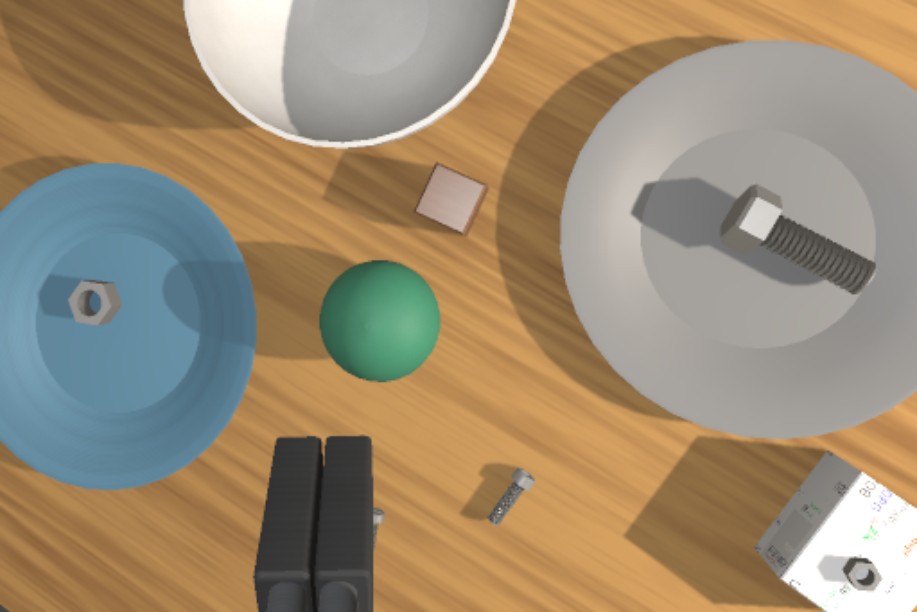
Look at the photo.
**Is the gripper currently to the right of the block near x=451, y=200, so that it must move left? Write 1 for yes and 0 for no.**
0

**Give the horizontal offset in the image from the fingertips to the ball near x=379, y=320. I need it in cm.**
1.0 to the right

**whats the distance to the bolt near x=792, y=241 from the gripper fingers
I need it in cm. Just the number.**
33.9

**How far are the tips of the gripper jaws from the bolt near x=512, y=496 (cm)? Just the number.**
32.6

**How far forward of the tool tip is the nut near x=865, y=582, along the tool axis (cm)? Just the number.**
14.1

